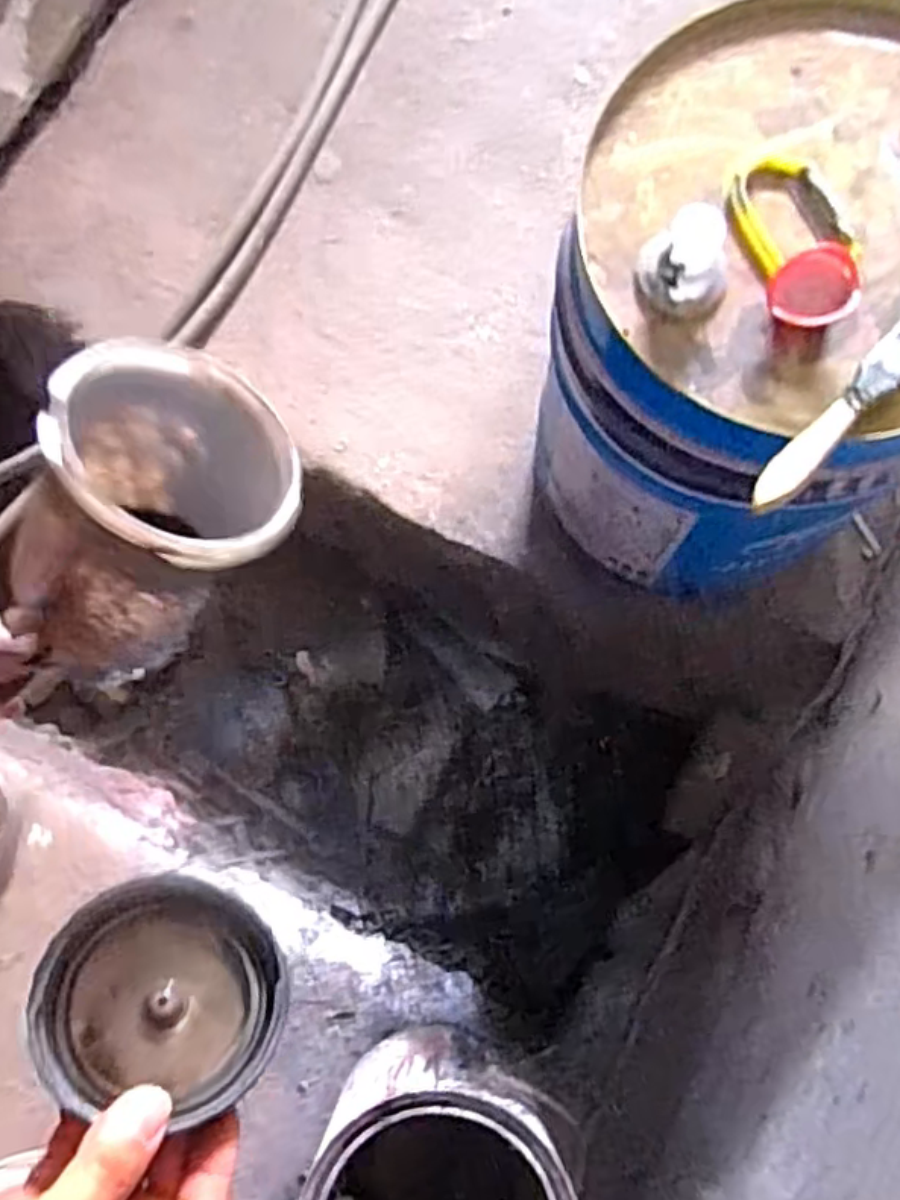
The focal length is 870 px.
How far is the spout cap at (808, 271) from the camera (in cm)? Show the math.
Edge pixels: (757, 159), (830, 325)
Actual span ≈ 9.2 cm
Span in the image = sqrt((830 - 757)^2 + (325 - 159)^2) = 181 px
Depth = focal length * actual span / span in the image = 870 * 9.2 / 181 = 44.2 cm
